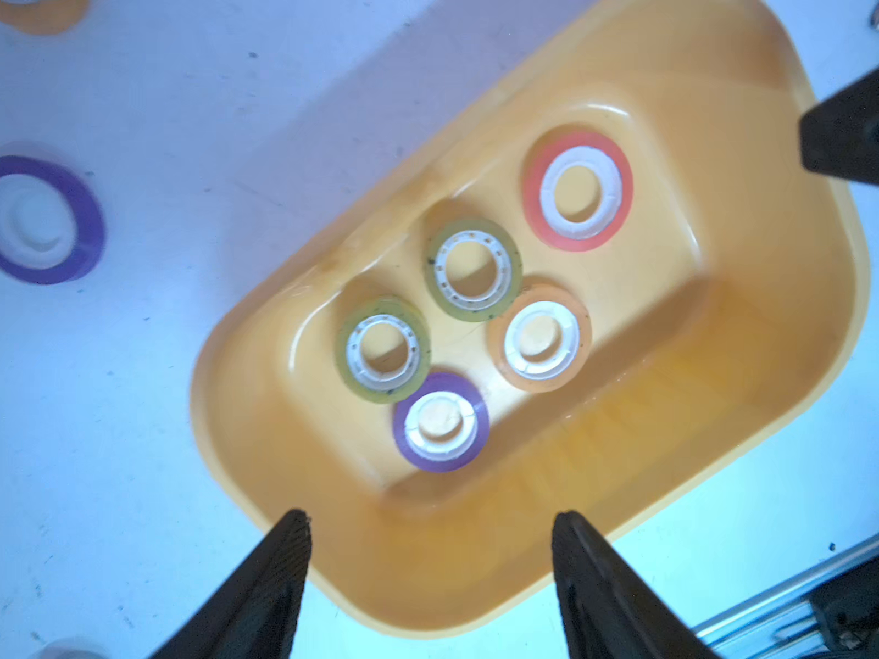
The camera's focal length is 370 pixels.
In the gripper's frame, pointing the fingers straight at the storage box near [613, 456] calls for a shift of 4 in to the right and 2 in down.
